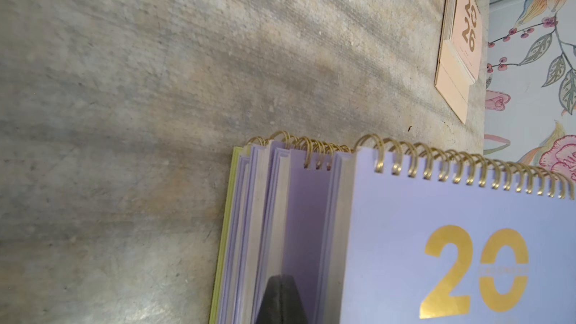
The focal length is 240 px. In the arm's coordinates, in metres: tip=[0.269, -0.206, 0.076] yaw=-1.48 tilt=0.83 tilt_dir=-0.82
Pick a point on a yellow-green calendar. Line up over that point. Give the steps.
Yellow-green calendar: at (227, 243)
Where the gripper would land: (237, 261)
Offset right in the picture ≈ 0.004 m
Offset up in the picture ≈ 0.004 m
Picture right, in the arm's axes = (cos(yaw), sin(yaw)) = (cos(-1.48), sin(-1.48)) = (0.091, -0.996)
Picture up, in the arm's axes = (-sin(yaw), cos(yaw)) = (0.996, 0.091)
Move = offset right × picture right + offset up × picture up = 0.004 × (0.091, -0.996) + 0.004 × (0.996, 0.091) = (0.004, -0.004) m
New position = tip + move = (0.269, -0.206) + (0.004, -0.004) = (0.273, -0.210) m
Distance to move = √(0.004² + (-0.004)²) = 0.006 m
Lined up to begin with (within 0.02 m)? 0.006 < 0.02, so yes
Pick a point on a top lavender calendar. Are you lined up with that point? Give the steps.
Top lavender calendar: at (464, 261)
Where the gripper would land: (237, 261)
Offset right in the picture ≈ 0.084 m
Offset up in the picture ≈ 0.000 m
Picture right, in the arm's axes = (cos(yaw), sin(yaw)) = (cos(-1.48), sin(-1.48)) = (0.091, -0.996)
Picture up, in the arm's axes = (-sin(yaw), cos(yaw)) = (0.996, 0.091)
Move = offset right × picture right + offset up × picture up = 0.084 × (0.091, -0.996) + 0.000 × (0.996, 0.091) = (0.008, -0.084) m
New position = tip + move = (0.269, -0.206) + (0.008, -0.084) = (0.277, -0.290) m
Distance to move = √(0.008² + (-0.084)²) = 0.084 m
Lined up (within 0.02 m)? 0.084 ≥ 0.02, so no
